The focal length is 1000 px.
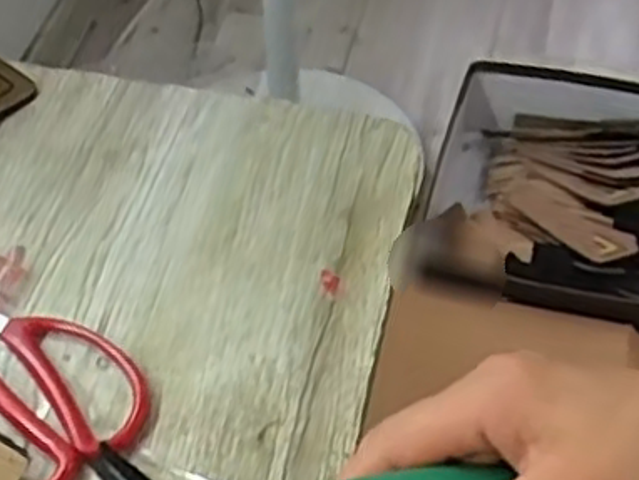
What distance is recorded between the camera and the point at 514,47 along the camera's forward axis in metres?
1.50

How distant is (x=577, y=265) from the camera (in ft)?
3.71

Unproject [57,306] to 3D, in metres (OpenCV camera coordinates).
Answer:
(-0.146, 0.037, 0.547)

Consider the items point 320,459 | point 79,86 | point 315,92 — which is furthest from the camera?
point 315,92

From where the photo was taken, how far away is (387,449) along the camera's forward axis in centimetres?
31.3

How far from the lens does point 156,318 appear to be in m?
0.53

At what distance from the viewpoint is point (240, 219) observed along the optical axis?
575mm

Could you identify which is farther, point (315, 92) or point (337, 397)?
point (315, 92)

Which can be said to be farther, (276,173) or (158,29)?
(158,29)

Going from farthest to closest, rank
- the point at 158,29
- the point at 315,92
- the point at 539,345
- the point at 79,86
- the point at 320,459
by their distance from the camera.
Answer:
the point at 158,29, the point at 315,92, the point at 539,345, the point at 79,86, the point at 320,459

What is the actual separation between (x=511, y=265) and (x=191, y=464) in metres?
0.68

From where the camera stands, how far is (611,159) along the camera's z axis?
1246mm

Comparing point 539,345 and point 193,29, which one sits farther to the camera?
point 193,29

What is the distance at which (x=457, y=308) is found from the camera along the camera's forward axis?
1.08 meters

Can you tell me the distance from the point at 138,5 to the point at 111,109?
1085mm

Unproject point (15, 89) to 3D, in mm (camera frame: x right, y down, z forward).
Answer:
(-197, -98, 639)

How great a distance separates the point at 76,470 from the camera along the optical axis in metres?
0.47

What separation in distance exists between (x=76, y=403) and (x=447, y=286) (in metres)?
0.65

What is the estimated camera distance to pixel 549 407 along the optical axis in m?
0.30

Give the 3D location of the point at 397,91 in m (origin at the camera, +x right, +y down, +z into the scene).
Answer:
(0.123, -0.237, 1.610)

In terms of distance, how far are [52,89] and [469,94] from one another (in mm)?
771

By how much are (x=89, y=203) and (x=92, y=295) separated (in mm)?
69

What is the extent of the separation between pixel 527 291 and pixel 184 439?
66.1 cm
